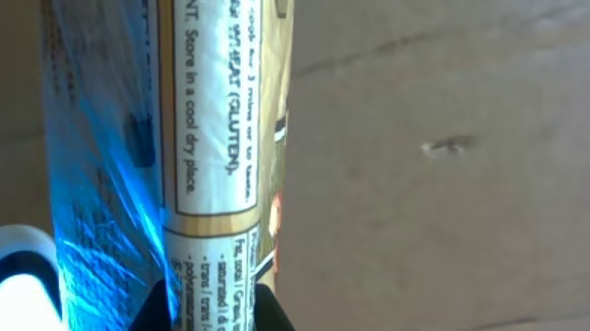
Operator: How far back from the lens is the spot at (x=456, y=139) (centimetres)? Return JSON.
Robot: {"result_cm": 20.1}
Operator: Is the spot at (x=493, y=121) farther from the camera than the spot at (x=35, y=319)? Return JSON.
Robot: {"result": true}
Operator: Can you tell how far the spot at (x=468, y=109) is from the camera (centimetres)? Return JSON.
Robot: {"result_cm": 19.6}
